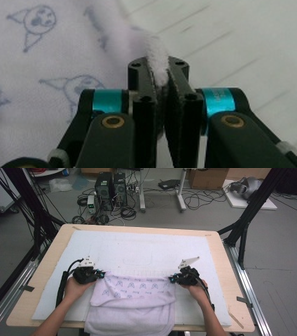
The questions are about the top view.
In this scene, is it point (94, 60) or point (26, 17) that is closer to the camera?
point (94, 60)

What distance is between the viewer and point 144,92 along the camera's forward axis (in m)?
0.088

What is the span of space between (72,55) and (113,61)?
23 millimetres

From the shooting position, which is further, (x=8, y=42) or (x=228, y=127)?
(x=8, y=42)

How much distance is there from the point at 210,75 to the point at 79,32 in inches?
2.84

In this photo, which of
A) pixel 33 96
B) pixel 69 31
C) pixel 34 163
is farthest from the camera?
pixel 69 31

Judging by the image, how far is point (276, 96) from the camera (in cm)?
12.6

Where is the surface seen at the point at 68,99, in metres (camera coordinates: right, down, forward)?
(-0.037, 0.007, 0.120)

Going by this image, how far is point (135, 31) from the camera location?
13.0 cm

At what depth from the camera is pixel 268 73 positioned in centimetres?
13.0

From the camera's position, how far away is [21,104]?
122 mm

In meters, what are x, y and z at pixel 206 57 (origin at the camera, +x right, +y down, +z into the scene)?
(0.029, -0.013, 0.135)

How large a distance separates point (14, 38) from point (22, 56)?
17mm

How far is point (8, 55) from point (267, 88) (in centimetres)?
13.5

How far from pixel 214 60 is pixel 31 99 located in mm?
92

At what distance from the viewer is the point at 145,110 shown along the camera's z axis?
8.4 centimetres

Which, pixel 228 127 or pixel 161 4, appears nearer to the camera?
pixel 228 127

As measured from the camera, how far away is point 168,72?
0.337 feet

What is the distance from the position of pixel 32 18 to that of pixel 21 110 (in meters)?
0.062

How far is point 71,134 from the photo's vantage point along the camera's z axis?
0.075m

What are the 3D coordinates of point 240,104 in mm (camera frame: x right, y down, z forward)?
(29, 6, 85)

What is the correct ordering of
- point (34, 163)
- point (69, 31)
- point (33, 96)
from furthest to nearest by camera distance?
point (69, 31) > point (33, 96) > point (34, 163)

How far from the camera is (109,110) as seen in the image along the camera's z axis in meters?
0.085
